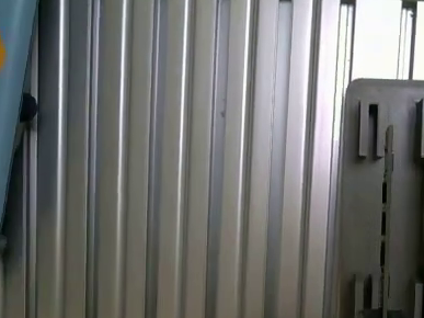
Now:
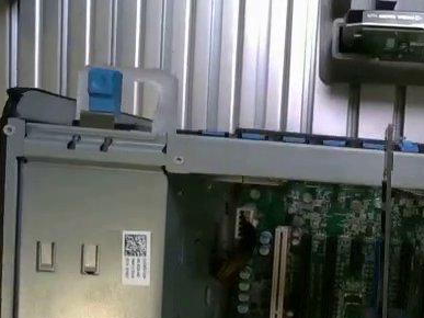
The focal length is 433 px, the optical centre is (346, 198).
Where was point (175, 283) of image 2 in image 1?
out of view
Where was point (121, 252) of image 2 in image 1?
out of view
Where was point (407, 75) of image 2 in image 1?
out of view
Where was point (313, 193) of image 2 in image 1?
out of view
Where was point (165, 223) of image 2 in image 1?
out of view
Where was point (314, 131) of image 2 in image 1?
out of view
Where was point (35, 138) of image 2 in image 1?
out of view
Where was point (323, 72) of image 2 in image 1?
out of view
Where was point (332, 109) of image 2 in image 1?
out of view
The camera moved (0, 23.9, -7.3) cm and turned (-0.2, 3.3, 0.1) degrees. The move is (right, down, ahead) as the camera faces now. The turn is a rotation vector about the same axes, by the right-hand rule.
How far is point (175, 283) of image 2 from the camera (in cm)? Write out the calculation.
In image 1: out of view, so can't triangulate
Depth ≈ 22.6 cm
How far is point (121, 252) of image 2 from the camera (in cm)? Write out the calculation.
In image 1: out of view, so can't triangulate
Depth ≈ 20.0 cm
